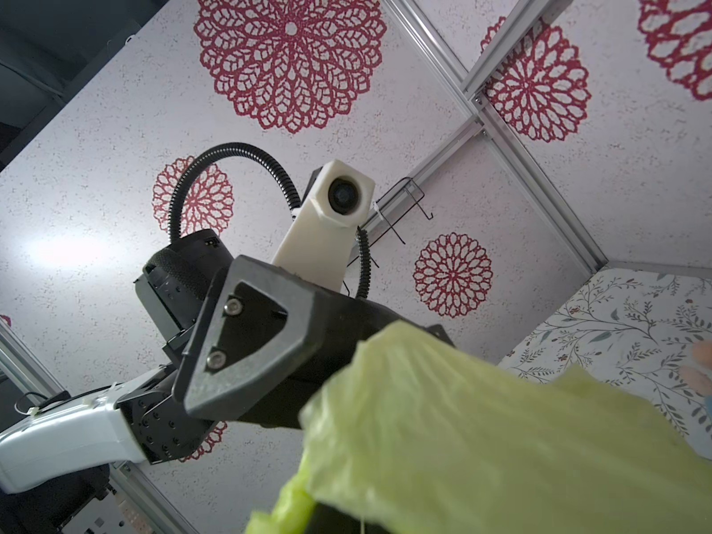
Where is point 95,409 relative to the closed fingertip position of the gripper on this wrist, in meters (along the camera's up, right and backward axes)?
(-0.065, -0.227, -0.169)

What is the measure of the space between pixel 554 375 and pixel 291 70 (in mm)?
707

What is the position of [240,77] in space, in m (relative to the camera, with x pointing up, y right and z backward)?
(0.359, -0.233, -0.606)

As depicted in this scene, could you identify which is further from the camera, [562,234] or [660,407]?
[562,234]

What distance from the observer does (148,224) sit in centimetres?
63.1

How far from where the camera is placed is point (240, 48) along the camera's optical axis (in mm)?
601

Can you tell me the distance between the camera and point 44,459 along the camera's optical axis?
0.932ft

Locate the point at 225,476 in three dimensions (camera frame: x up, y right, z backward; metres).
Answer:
(-0.435, -0.290, -0.682)

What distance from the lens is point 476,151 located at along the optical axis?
61.6 cm

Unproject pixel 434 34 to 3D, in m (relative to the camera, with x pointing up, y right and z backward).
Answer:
(0.419, 0.153, -0.566)

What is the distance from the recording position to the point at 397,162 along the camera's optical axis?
0.620 m

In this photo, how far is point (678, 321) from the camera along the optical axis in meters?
0.384

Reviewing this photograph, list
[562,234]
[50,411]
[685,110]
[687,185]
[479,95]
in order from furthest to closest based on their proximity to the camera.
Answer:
[562,234] → [479,95] → [687,185] → [685,110] → [50,411]

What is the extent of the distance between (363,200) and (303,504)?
11.7 cm

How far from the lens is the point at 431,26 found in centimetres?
56.5

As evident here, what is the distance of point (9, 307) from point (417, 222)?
876mm

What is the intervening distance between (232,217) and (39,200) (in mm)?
391

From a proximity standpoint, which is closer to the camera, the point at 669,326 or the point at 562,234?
the point at 669,326

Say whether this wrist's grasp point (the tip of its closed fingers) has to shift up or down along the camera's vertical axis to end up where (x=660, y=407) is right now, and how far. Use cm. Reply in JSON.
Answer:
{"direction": "down", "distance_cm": 9.7}

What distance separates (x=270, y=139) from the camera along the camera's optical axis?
0.617m

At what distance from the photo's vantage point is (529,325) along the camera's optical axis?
65.2 centimetres

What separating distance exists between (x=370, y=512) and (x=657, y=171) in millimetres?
556

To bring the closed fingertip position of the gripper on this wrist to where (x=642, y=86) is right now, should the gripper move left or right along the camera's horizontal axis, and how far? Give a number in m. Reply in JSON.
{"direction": "right", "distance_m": 0.339}

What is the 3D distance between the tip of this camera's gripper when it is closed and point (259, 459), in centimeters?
71.4

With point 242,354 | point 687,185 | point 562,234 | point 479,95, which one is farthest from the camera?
point 562,234

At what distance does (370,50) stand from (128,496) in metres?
1.008
